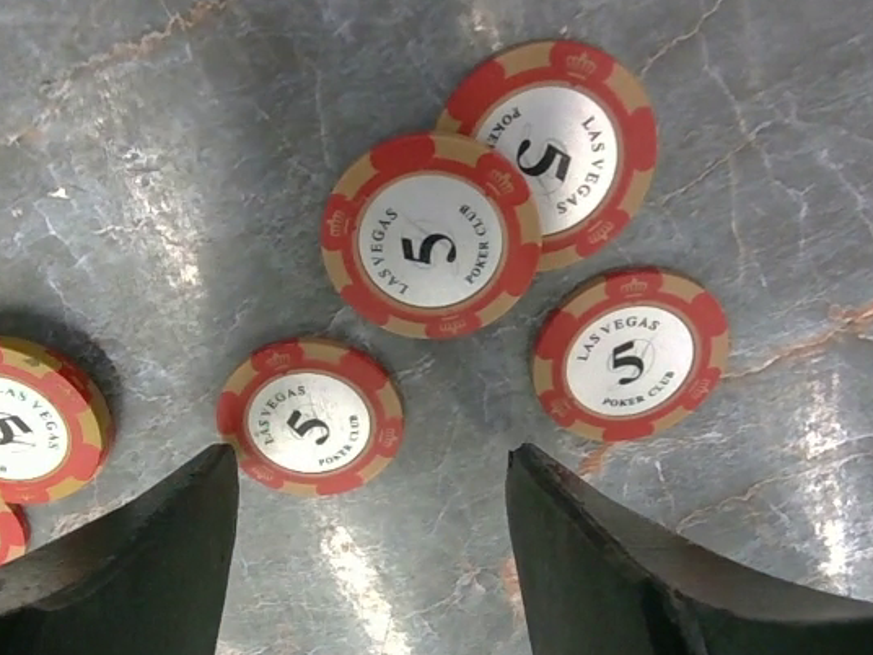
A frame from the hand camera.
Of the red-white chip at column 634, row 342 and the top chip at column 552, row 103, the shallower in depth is the top chip.
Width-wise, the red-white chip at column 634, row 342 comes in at 3.9 cm.
